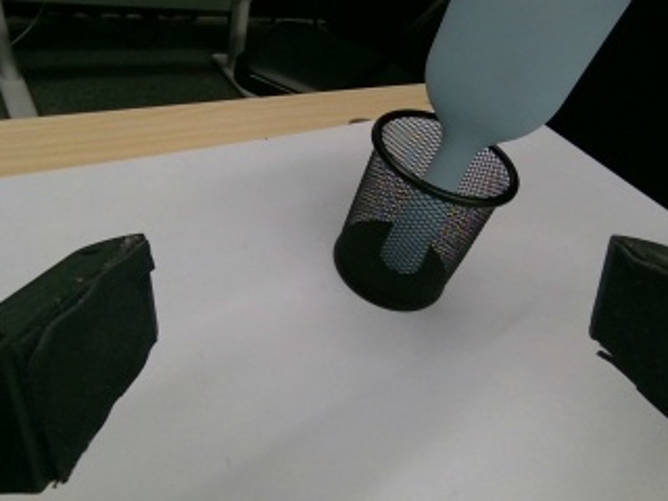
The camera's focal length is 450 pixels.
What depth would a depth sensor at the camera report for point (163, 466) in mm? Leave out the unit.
200
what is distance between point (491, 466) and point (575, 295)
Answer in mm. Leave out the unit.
181
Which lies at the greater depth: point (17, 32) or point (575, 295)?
point (17, 32)
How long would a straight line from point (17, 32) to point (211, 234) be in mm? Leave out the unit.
1782
